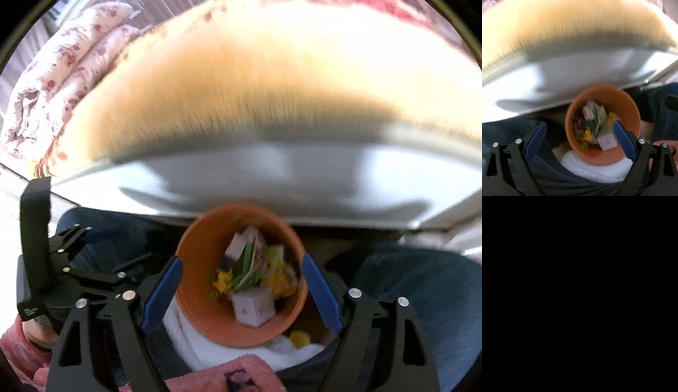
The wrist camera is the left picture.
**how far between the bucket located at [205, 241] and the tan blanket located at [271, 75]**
33.6 cm

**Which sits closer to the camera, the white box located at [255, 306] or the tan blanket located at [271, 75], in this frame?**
The tan blanket

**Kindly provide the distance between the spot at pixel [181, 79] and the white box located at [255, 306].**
36.5 cm

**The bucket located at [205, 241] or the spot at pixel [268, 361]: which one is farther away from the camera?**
The bucket located at [205, 241]

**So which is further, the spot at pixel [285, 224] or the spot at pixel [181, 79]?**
The spot at pixel [285, 224]

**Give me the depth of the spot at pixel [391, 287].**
16.3 cm

